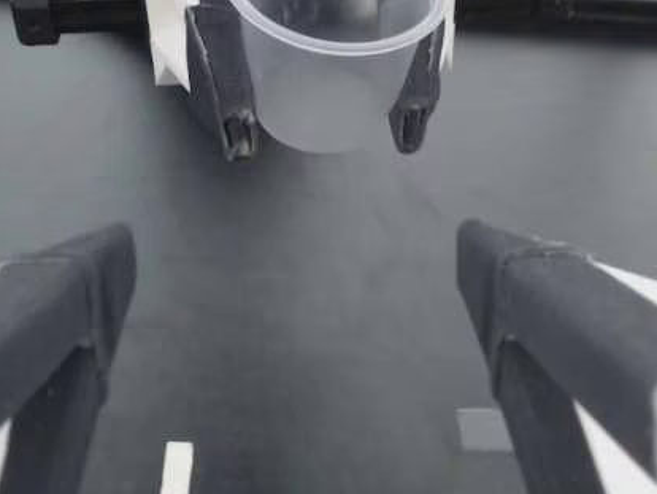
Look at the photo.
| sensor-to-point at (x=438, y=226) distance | 39 cm |
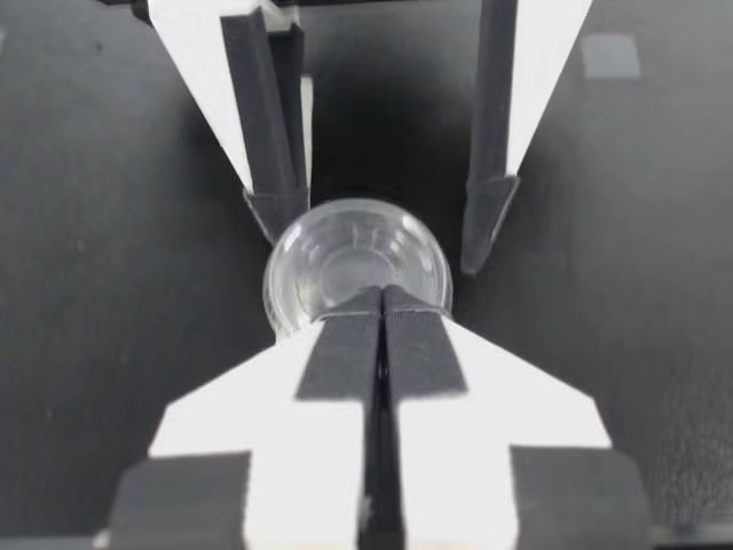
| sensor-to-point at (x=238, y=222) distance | 21 cm |
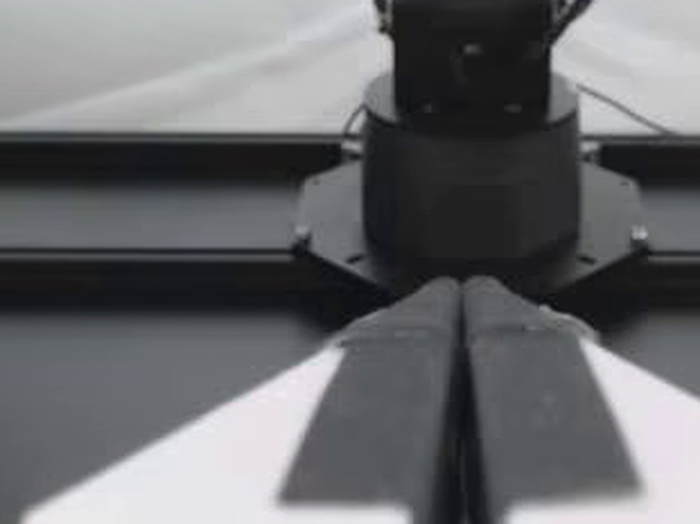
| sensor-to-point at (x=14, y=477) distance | 59 cm |
